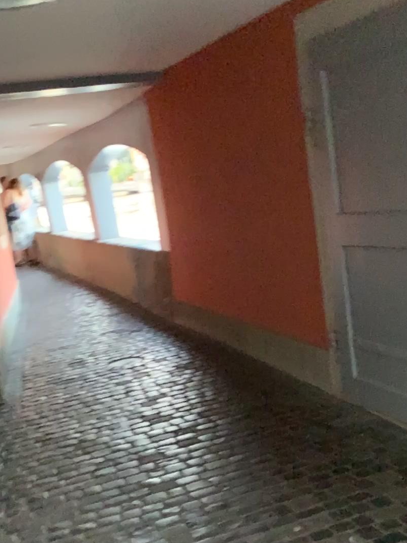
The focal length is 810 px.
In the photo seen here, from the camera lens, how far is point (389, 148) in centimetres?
363

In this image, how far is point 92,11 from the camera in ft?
12.4

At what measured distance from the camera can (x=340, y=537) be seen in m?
2.85

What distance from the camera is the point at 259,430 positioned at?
4121 mm

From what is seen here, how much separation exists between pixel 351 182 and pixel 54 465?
2029mm

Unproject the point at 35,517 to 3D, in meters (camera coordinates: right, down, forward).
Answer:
(-0.71, 1.04, 3.39)

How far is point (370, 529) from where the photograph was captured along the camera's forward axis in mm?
2875

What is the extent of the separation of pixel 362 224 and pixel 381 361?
27.4 inches

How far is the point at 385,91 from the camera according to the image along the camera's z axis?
11.8 ft

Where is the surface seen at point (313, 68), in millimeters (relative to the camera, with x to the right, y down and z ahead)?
(556, -1019, 4161)

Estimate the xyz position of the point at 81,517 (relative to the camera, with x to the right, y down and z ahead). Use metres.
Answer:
(-0.51, 1.02, 3.32)

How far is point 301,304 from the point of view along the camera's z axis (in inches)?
189

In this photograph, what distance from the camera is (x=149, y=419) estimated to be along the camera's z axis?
453 cm

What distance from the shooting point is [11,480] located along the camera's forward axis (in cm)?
388
